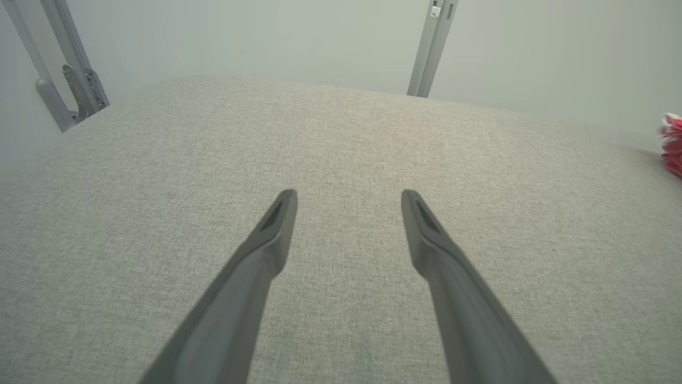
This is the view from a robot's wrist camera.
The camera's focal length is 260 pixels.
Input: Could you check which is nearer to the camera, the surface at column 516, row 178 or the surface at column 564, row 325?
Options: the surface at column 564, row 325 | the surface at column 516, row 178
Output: the surface at column 564, row 325
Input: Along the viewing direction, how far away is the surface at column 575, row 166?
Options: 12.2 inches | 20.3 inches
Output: 12.2 inches
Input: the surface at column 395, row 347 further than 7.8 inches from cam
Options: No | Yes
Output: No
